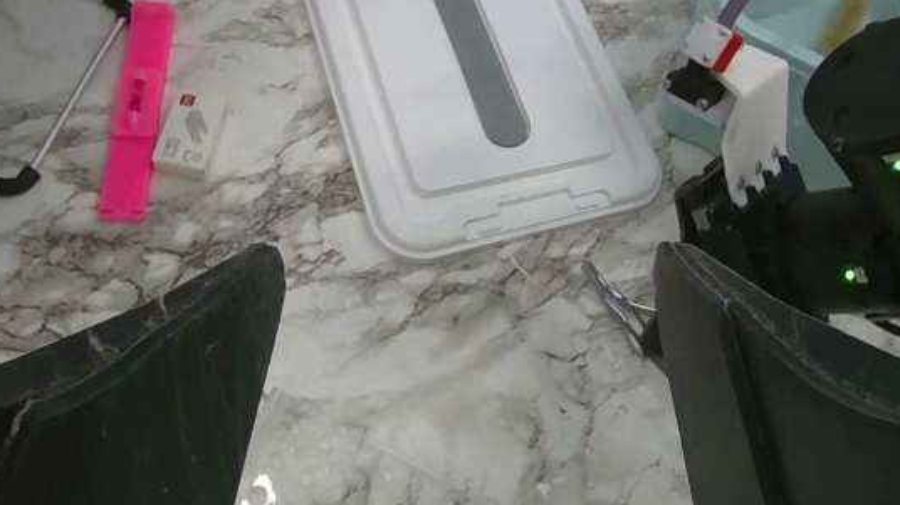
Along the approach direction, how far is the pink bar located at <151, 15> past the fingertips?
Around 31.2 cm to go.
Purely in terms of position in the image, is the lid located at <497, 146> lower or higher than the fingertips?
The lid located at <497, 146> is higher in the image.
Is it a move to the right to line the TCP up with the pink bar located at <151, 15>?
No
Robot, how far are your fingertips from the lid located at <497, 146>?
The gap is 35.5 cm.
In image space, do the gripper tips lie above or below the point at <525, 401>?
In the photo, the gripper tips are above the point at <525, 401>.
